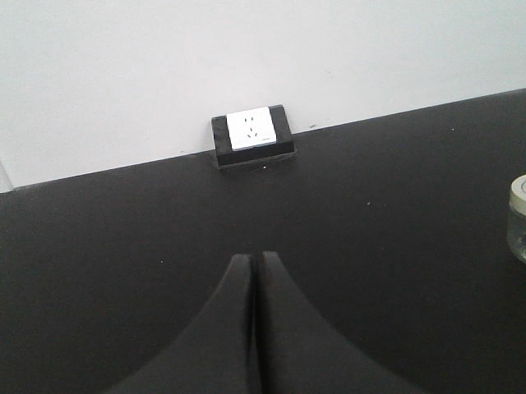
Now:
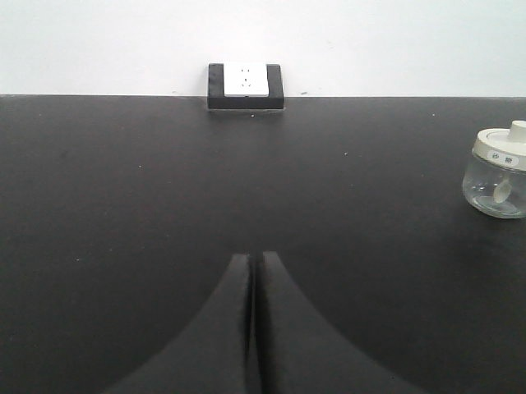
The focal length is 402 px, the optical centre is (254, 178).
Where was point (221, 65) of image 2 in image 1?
[224, 117]
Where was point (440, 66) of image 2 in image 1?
[451, 70]
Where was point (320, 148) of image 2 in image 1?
[341, 200]
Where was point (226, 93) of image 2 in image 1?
[234, 148]
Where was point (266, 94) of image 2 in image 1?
[274, 141]
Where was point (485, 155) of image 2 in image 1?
[523, 211]
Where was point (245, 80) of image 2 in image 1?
[250, 129]
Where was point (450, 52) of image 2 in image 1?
[459, 54]
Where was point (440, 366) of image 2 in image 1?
out of view
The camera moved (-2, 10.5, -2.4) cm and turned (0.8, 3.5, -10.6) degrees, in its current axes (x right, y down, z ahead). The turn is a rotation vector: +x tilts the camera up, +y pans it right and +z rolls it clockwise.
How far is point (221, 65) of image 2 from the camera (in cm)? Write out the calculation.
In image 1: (224, 117)
Lens distortion: small
With the camera's turn undone = (224, 117) rotated by (-0.8, -3.5, 10.6) degrees = (211, 116)
Disparity in y = 116 − 65 = 51 px
Pixels from centre = 116 − 178 = -62 px
Depth = (focal length × move down − pixels from centre × move ahead) ÷ disparity = (402 × 10.5 − (-62) × (-2.4)) ÷ 51 = (4221 − 148.8) ÷ 51 = 4072.2 ÷ 51 = 79.8 cm
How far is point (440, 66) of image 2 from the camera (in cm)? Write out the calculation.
In image 1: (451, 70)
Lens distortion: small
With the camera's turn undone = (451, 70) rotated by (-0.8, -3.5, 10.6) degrees = (436, 114)
Disparity in y = 114 − 66 = 48 px
Pixels from centre = 114 − 178 = -64 px
Depth = (focal length × move down − pixels from centre × move ahead) ÷ disparity = (402 × 10.5 − (-64) × (-2.4)) ÷ 48 = (4221 − 153.6) ÷ 48 = 4067.4 ÷ 48 = 84.7 cm
